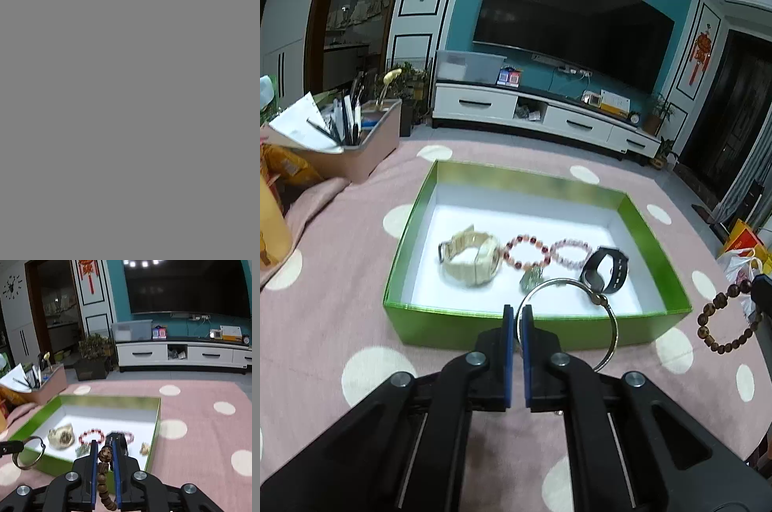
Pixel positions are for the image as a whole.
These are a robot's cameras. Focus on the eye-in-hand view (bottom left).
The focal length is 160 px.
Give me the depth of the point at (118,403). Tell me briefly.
Roughly 0.38 metres from the viewpoint.
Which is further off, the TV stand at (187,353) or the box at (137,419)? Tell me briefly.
The farther one is the TV stand.
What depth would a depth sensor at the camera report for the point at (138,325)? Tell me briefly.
Close to 1.77 metres.
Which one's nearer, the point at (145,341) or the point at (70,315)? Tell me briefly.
The point at (145,341) is closer to the camera.
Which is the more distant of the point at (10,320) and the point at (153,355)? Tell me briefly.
That would be the point at (10,320).
